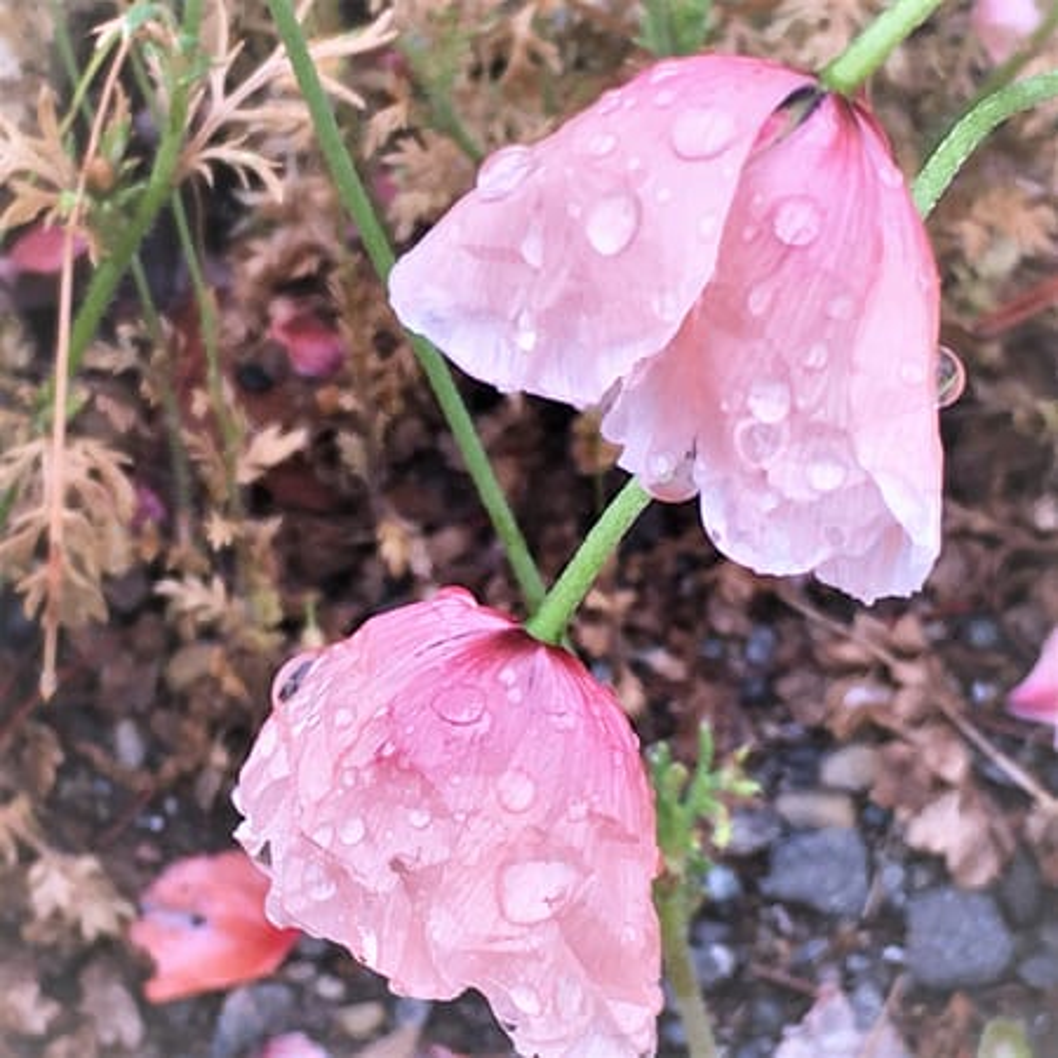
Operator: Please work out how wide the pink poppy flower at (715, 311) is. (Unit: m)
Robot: 0.046 meters.
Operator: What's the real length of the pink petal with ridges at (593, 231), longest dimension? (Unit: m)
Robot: 0.036 meters.
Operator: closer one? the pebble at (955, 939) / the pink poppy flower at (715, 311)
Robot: The pink poppy flower.
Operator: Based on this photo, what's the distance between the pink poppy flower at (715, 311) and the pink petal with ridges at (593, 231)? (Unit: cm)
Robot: 1.3 centimeters.
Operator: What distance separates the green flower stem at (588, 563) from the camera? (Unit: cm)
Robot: 24.5 centimeters.
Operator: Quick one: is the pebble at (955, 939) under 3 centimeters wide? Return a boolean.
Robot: True
